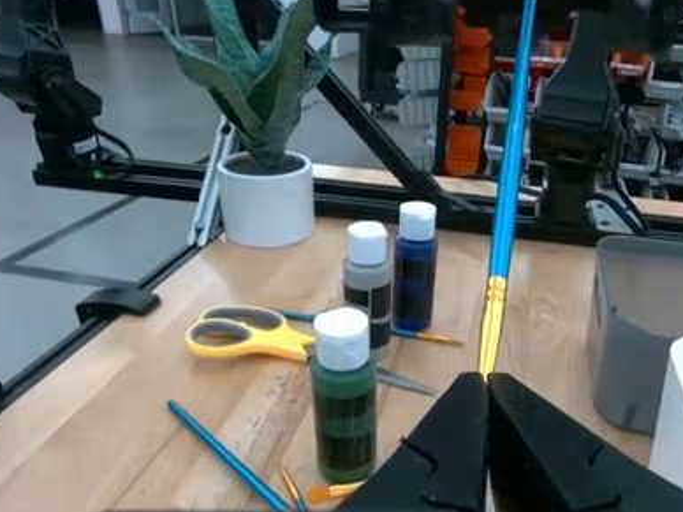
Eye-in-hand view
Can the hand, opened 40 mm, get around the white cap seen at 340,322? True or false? true
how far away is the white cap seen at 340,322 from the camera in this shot 279 mm
